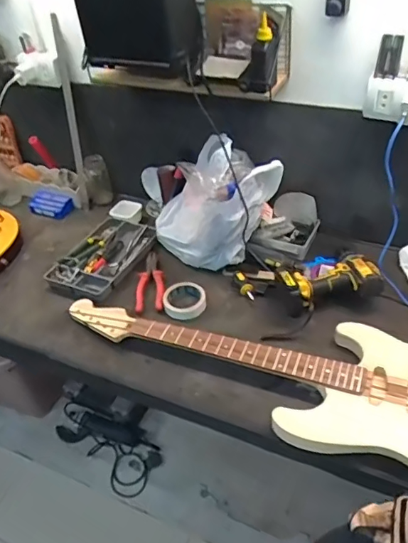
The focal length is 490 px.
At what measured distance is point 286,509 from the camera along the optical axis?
145.4 centimetres

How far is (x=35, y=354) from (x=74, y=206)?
0.55 m

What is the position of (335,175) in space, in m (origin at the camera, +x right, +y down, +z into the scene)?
(0.287, -0.209, 1.060)

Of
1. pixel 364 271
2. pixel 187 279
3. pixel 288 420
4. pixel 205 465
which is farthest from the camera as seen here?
pixel 205 465

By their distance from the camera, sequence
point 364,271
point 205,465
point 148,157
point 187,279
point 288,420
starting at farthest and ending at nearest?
point 205,465 > point 148,157 > point 187,279 > point 364,271 > point 288,420

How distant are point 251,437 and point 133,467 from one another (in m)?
0.85

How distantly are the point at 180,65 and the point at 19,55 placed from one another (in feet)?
1.78

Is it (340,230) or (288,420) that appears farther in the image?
(340,230)

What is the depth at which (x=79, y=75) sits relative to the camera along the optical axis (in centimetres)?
130.3

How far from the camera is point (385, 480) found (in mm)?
771

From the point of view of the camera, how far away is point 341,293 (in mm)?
1001

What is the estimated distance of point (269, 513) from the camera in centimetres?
144.9

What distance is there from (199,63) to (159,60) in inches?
3.53

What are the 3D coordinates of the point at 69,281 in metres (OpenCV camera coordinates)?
(-0.321, 0.024, 1.172)

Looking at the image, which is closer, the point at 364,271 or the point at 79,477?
the point at 364,271

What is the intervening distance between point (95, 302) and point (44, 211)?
0.44m

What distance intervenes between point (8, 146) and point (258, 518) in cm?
135.0

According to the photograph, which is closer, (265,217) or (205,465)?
(265,217)

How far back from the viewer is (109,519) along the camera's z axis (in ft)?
4.91

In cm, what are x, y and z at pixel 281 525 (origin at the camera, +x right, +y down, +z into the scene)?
(22.5, 74.2, 143.0)

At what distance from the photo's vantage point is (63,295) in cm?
116.5

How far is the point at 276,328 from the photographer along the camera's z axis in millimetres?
1018

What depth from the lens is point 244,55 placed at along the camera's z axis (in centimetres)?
102.9
